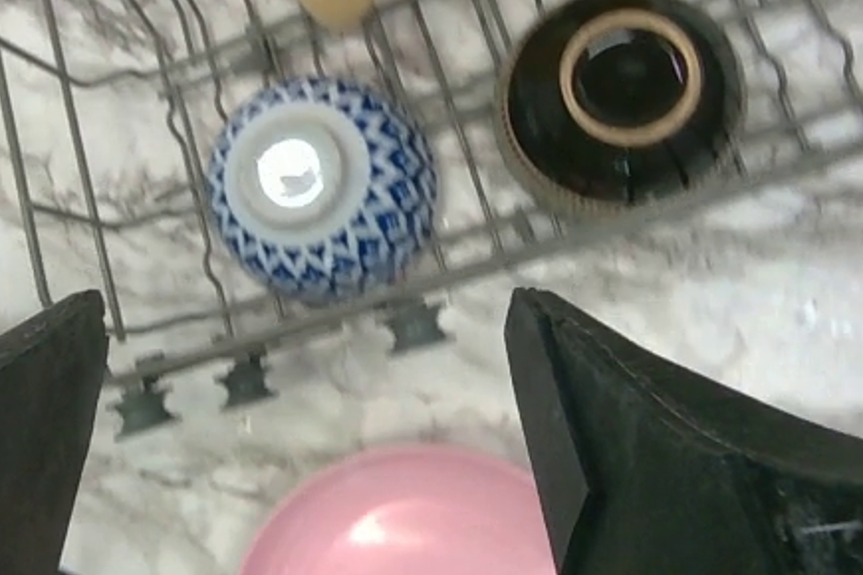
Determine if the dark brown bowl at x=619, y=88 sits right or left of the blue-white bowl at x=320, y=171 in the picture. Answer in JSON.
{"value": "right"}
From the camera's view, to reach the rack at x=133, y=12, which way must the blue-white bowl at x=320, y=171 travel horizontally? Answer in JSON.
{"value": "left"}
Please say whether the blue-white bowl at x=320, y=171 is narrow enough for gripper fingers that open to 0.045 m. Answer in JSON.
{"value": false}
With respect to the rack at x=133, y=12, where is the dark brown bowl at x=619, y=88 in depth from the camera: farther or closer? Answer in JSON.
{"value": "closer"}
In the wrist camera image, which vertical direction is the rack at x=133, y=12 from the blue-white bowl at x=320, y=171? Reply with down or up. Answer in JSON.
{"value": "up"}
